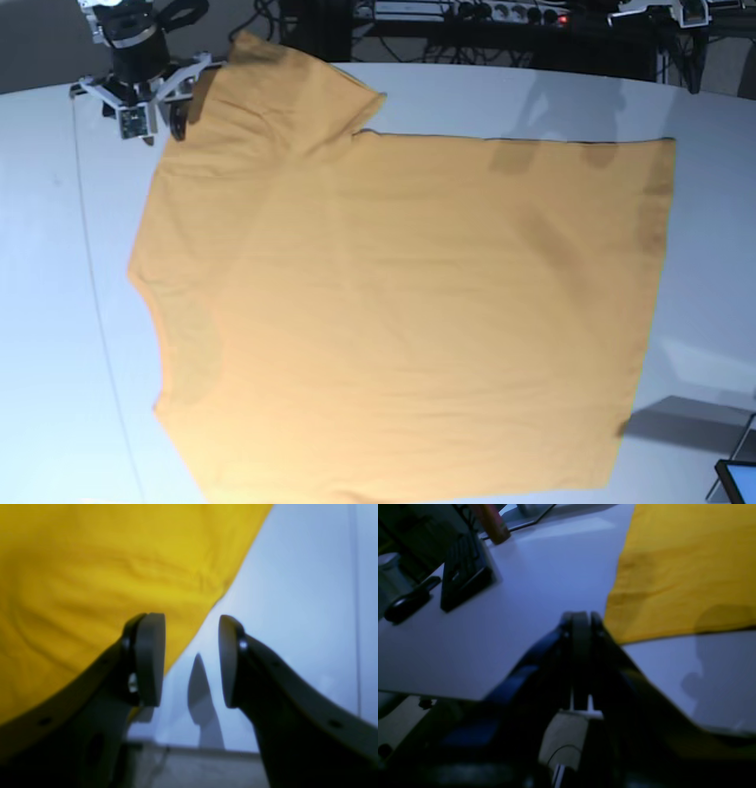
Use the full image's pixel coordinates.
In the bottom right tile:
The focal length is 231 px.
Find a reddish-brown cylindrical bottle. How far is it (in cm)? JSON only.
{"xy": [487, 514], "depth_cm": 57.9}
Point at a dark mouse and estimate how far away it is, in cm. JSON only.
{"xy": [407, 603], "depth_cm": 52.0}
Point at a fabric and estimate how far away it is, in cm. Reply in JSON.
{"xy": [727, 559], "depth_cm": 24.4}
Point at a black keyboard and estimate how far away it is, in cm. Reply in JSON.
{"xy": [465, 571], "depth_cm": 47.7}
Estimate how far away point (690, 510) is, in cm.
33.9
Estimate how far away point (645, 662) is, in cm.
20.4
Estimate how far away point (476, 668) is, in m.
0.287
